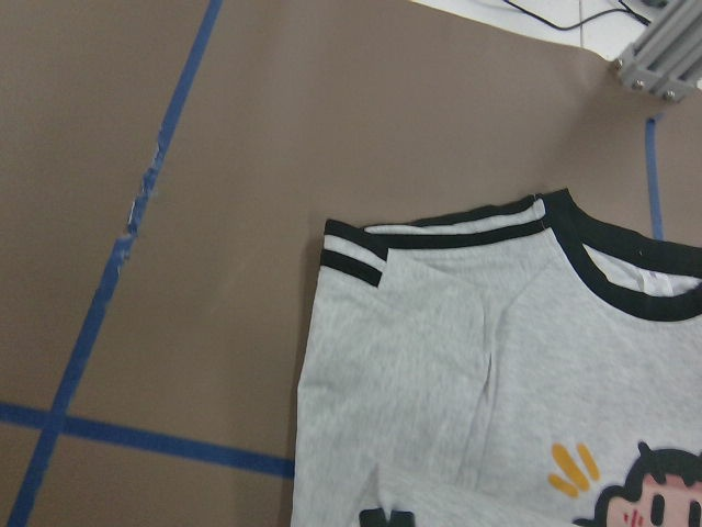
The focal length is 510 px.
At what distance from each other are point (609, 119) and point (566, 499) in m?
0.328

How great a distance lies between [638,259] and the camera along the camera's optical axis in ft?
1.336

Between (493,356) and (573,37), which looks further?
(573,37)

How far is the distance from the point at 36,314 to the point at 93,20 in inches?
9.28

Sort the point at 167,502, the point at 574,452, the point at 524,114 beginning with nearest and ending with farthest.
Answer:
the point at 167,502, the point at 574,452, the point at 524,114

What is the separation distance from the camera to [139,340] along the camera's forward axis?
0.310m

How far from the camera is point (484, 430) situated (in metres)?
0.330

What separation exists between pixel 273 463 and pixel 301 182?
0.193 meters

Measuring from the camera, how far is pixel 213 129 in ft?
1.236

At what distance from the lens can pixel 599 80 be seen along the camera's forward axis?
47.6 centimetres

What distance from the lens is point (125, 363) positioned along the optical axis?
304mm

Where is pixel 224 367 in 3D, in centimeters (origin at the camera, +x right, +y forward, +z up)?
(-7.8, 31.4, -6.2)

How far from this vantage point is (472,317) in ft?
1.169

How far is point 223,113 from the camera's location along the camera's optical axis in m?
0.383

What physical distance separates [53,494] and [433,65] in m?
0.415

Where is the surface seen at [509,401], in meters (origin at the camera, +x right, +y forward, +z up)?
(0.106, 0.341, -0.090)

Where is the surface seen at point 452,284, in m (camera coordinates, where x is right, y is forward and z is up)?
(0.072, 0.363, -0.013)

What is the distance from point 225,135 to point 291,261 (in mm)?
110

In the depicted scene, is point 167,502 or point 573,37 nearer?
point 167,502

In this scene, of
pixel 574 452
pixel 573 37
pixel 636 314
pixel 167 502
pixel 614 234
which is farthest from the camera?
pixel 573 37

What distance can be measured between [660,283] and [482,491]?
0.736 feet

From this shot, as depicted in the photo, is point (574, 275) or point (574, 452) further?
point (574, 275)

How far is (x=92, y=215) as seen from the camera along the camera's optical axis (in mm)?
334
